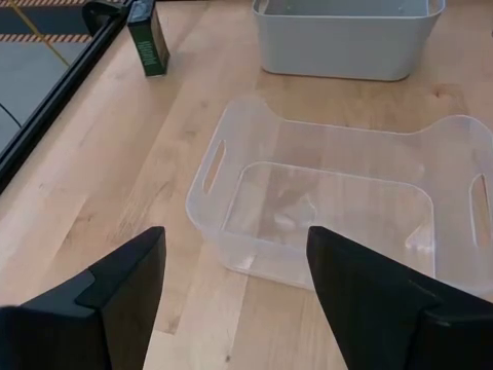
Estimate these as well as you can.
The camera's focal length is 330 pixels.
how far to strafe and how far to raise or lower to aim at the grey bin @ column 346, row 39
Roughly is fine.
Right 14 centimetres and up 8 centimetres

How far to go forward till I'm level with the grey bin @ column 346, row 39? Roughly is fine.
30 centimetres

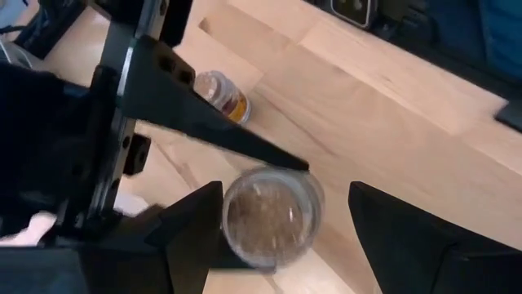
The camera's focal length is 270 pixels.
how far to strafe and how far to raise or lower to aim at the toppled jar @ column 214, row 86
Roughly is fine.
Left 5 centimetres and up 3 centimetres

How far to go forward till I'm level with the toppled jar @ column 214, row 86? Roughly is fine.
14 centimetres

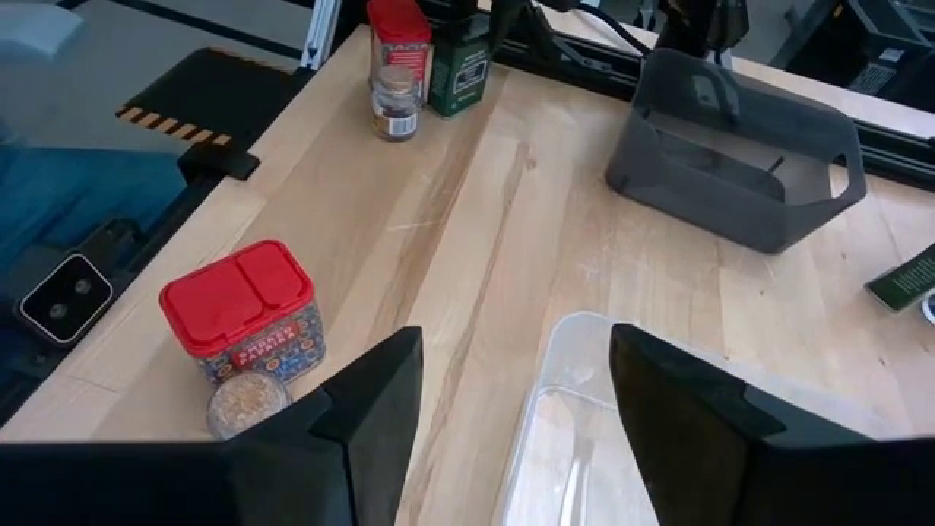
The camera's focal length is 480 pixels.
How far to go forward till I'm level with the red paprika box @ column 241, row 313? Roughly is fine.
11 centimetres

